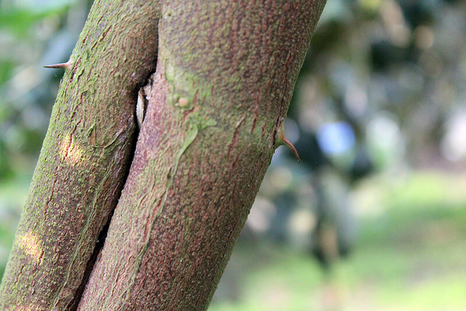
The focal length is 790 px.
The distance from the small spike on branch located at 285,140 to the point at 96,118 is 5 cm.
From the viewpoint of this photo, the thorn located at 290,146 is 21 cm away.
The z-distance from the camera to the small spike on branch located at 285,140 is 21 cm.
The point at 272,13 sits 19 cm from the camera.
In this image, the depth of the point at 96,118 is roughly 21 cm.
